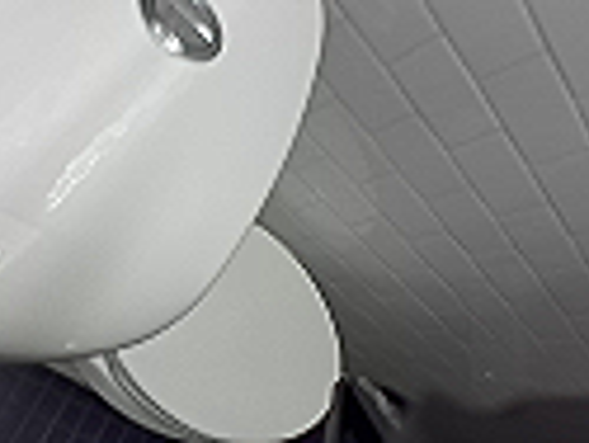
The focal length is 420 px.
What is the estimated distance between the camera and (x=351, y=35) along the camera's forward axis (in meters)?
0.51

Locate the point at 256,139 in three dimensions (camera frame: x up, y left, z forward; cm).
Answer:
(5.7, 2.7, 29.5)

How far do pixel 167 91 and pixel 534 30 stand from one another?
39.9 cm

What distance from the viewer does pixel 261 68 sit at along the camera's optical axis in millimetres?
316

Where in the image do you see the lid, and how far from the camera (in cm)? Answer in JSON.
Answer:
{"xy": [237, 355], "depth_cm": 67.5}

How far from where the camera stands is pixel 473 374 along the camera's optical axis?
109.7cm

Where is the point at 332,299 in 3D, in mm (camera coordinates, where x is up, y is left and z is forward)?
(-188, -90, 1015)

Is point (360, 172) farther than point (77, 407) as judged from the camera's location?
No

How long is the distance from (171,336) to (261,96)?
16.22 inches

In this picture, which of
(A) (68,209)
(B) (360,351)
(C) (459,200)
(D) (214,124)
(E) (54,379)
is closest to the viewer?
(A) (68,209)

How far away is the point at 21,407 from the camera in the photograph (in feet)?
2.67

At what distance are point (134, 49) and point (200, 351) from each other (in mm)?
490

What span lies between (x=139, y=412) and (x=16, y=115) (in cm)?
51.2

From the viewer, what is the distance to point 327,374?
800 mm

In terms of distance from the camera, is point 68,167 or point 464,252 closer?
point 68,167

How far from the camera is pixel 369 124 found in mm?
600

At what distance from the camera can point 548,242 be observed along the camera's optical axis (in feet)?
2.18

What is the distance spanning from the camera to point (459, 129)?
0.56m

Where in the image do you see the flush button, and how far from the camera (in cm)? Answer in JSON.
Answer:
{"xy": [181, 25], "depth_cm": 27.4}
